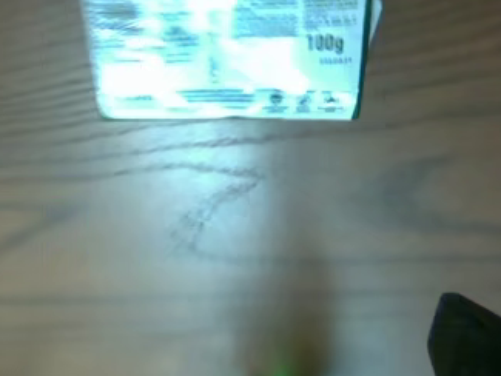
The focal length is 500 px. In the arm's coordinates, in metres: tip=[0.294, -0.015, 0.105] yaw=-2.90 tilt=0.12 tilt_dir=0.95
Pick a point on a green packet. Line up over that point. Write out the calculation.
Green packet: at (230, 33)
Going straight down, the gripper lands at: (208, 124)
Error right in the picture ≈ 0.007 m
Error up in the picture ≈ 0.032 m
Picture right, in the arm's axes = (cos(yaw), sin(yaw)) = (cos(-2.90), sin(-2.90)) = (-0.971, -0.239)
Picture up, in the arm's axes = (-sin(yaw), cos(yaw)) = (0.239, -0.971)
Move = error right · picture right + error up · picture up = 0.007 · (-0.971, -0.239) + 0.032 · (0.239, -0.971) = (0.001, -0.033) m
Goal = tip + move = (0.294, -0.015) + (0.001, -0.033) = (0.295, -0.048) m
Length of the move = √(0.001² + (-0.033)²) = 0.033 m
Lined up to begin with (within 0.02 m)? 0.033 ≥ 0.02, so no
